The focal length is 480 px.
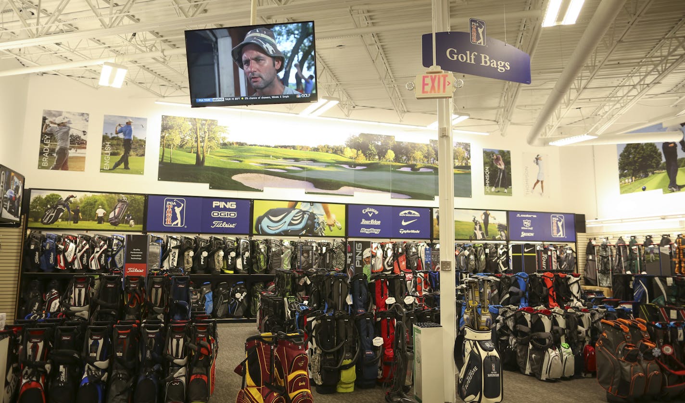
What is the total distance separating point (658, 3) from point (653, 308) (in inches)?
207

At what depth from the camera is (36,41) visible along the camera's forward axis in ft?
26.7

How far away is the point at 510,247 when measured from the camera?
13.9 meters

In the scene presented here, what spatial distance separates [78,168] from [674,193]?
49.5ft

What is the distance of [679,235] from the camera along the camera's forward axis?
11.9m

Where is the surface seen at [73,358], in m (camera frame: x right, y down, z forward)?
(-2.57, 1.51, 4.54)

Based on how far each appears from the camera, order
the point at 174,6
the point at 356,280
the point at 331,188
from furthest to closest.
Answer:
the point at 331,188, the point at 174,6, the point at 356,280

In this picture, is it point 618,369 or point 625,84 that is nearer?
point 618,369

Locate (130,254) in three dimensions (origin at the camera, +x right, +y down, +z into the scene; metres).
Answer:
(-3.42, 0.85, 7.65)

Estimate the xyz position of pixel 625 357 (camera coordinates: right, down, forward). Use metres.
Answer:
(3.15, 1.73, 5.29)

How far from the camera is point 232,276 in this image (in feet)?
37.2

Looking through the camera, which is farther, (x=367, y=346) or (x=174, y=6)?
(x=174, y=6)

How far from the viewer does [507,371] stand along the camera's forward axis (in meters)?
6.58

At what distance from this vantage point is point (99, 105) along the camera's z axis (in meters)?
11.7

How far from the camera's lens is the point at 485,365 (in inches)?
190

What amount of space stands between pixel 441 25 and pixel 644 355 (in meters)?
4.33

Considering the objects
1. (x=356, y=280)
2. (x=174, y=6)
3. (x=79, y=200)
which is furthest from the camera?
(x=79, y=200)

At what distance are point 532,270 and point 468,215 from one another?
2.51 m

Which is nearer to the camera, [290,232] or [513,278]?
[513,278]

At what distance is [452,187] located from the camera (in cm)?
525

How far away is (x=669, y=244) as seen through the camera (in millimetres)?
12109

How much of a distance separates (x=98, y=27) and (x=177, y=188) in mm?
3971

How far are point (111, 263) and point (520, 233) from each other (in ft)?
36.4
